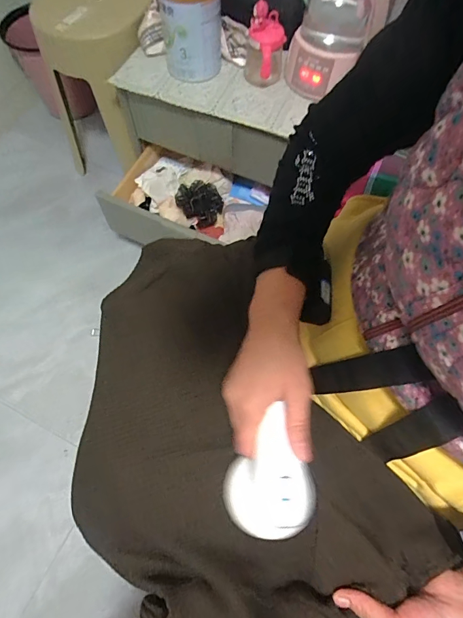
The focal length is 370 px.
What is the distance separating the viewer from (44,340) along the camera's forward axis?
3.611 feet

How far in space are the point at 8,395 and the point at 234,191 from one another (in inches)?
34.20

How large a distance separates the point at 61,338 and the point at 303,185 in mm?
976

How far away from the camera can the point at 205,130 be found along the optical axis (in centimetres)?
86.9

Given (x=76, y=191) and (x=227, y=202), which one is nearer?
(x=227, y=202)

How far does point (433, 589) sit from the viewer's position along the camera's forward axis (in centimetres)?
33.2

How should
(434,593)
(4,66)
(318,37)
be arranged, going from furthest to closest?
1. (4,66)
2. (318,37)
3. (434,593)

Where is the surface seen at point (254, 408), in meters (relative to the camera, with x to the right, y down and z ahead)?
(0.019, 0.086, 0.324)

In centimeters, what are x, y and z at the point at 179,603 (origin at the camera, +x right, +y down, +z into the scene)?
(-5.0, 28.0, 35.6)

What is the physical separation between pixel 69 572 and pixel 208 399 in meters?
0.732

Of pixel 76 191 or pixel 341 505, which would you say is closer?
pixel 341 505

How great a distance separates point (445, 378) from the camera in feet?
0.831

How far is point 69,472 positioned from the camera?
95.2 centimetres

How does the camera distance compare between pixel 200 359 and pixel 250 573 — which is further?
pixel 200 359

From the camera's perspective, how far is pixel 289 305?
1.124 ft

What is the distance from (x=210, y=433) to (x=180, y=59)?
772 millimetres

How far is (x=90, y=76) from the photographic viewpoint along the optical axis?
0.960 meters

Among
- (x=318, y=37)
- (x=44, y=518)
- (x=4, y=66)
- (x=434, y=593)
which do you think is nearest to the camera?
(x=434, y=593)

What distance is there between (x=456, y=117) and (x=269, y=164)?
2.361ft

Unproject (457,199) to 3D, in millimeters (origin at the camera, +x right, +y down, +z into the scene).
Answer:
(132, -64, 219)

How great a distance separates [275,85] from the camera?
814 mm

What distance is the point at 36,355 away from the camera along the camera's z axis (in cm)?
109.2

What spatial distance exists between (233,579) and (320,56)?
0.855 meters
